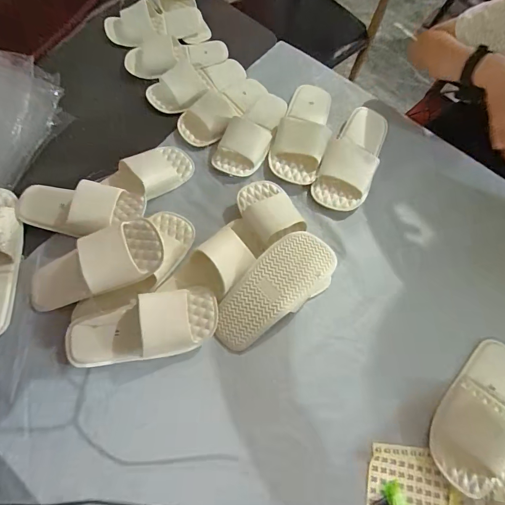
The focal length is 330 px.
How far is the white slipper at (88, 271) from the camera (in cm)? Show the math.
Edges: (30, 288), (161, 240)
Real size across the view ≈ 22.7 cm
Size in the image = √((161 - 30)² + (288 - 240)²) = 140 px
Depth = focal length · real size / size in the image = 330 · 22.7 / 140 = 53.5 cm
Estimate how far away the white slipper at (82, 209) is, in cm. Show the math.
Edges: (18, 215), (146, 202)
Real size across the view ≈ 23.3 cm
Size in the image = √((146 - 18)² + (215 - 202)²) = 129 px
Depth = focal length · real size / size in the image = 330 · 23.3 / 129 = 59.6 cm
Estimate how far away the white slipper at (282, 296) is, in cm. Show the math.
Edges: (215, 337), (331, 248)
Real size across the view ≈ 25.0 cm
Size in the image = √((331 - 215)² + (337 - 248)²) = 146 px
Depth = focal length · real size / size in the image = 330 · 25.0 / 146 = 56.5 cm
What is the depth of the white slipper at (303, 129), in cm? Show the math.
Edges: (319, 87), (284, 182)
Real size across the view ≈ 21.5 cm
Size in the image = √((319 - 284)² + (182 - 87)²) = 101 px
Depth = focal length · real size / size in the image = 330 · 21.5 / 101 = 70.2 cm
